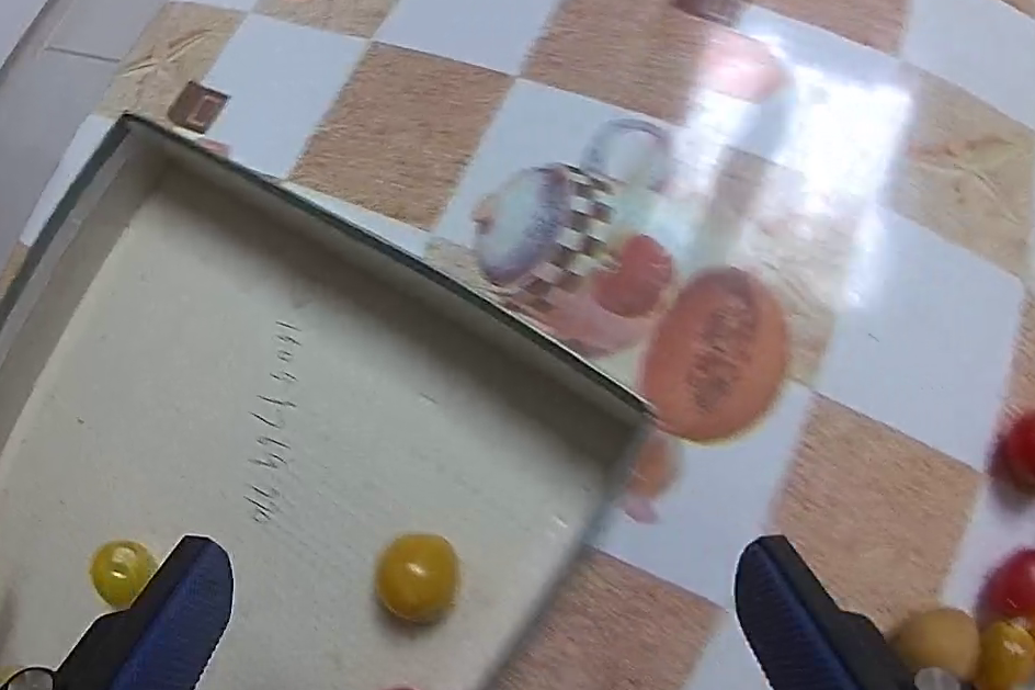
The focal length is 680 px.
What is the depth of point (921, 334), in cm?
17.4
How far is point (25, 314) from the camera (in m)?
0.212
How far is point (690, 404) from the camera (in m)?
0.185
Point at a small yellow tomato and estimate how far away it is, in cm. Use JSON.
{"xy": [416, 570], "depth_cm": 16.8}
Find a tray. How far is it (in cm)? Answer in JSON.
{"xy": [208, 358], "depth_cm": 21.4}
